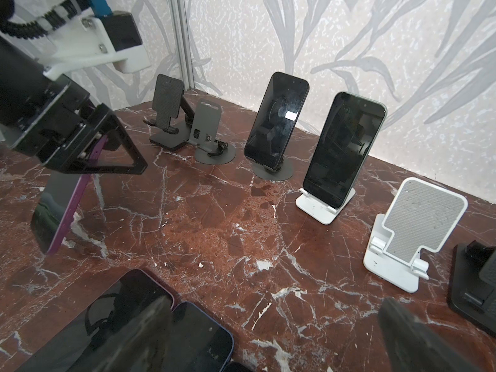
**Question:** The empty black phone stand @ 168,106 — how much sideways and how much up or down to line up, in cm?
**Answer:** left by 21.2 cm, up by 3.7 cm

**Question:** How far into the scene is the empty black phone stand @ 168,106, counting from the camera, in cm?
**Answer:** 41.4 cm

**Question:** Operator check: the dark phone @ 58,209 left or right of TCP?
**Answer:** left

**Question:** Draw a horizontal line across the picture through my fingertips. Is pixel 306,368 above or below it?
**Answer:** below

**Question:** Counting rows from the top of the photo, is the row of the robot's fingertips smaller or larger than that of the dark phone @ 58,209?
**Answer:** larger

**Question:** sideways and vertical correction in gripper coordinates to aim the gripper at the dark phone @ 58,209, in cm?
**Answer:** left by 22.3 cm, down by 2.7 cm

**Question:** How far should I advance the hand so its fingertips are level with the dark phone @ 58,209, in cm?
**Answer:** 11.8 cm

